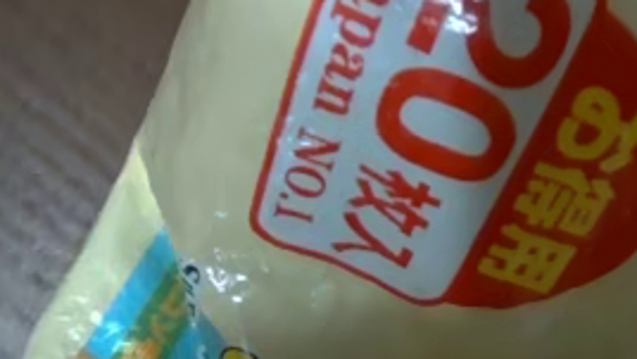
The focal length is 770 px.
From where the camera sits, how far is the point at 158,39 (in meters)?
0.096

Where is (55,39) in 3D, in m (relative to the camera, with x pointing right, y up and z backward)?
(-0.031, 0.016, -0.096)

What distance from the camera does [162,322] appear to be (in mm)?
94

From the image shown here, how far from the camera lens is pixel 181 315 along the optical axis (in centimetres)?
9.3

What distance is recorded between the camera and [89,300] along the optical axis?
96 millimetres

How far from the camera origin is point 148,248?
94mm

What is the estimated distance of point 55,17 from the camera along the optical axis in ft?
0.314

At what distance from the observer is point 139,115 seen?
0.317 ft

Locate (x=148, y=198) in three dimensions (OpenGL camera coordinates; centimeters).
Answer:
(-2.0, -0.2, -9.4)

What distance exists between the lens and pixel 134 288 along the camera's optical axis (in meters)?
0.094

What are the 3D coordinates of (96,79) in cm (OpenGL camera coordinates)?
(-2.6, 1.2, -9.6)

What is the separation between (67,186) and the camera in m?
0.097
